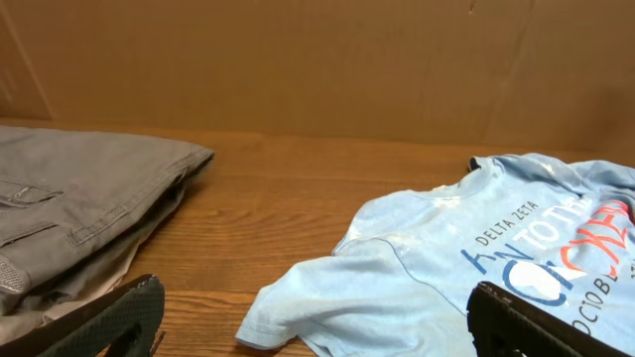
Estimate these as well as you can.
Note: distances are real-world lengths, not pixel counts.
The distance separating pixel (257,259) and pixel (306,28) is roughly 0.375 meters.
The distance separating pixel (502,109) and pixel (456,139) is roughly 0.096 meters.
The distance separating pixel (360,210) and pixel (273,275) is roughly 0.133 meters.
